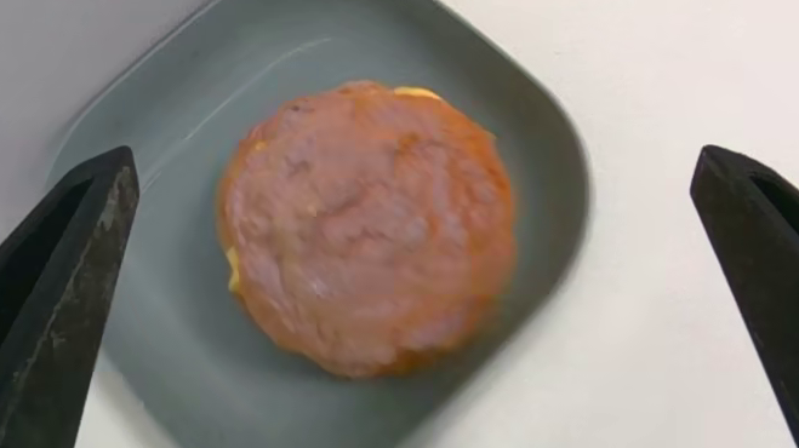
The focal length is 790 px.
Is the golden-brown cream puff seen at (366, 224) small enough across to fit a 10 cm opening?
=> yes
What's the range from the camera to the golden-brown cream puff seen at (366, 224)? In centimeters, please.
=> 18 cm, roughly.
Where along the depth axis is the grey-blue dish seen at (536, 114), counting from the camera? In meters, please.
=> 0.22 m, roughly.
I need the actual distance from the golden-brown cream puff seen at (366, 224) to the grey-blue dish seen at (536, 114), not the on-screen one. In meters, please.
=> Just about 0.07 m.
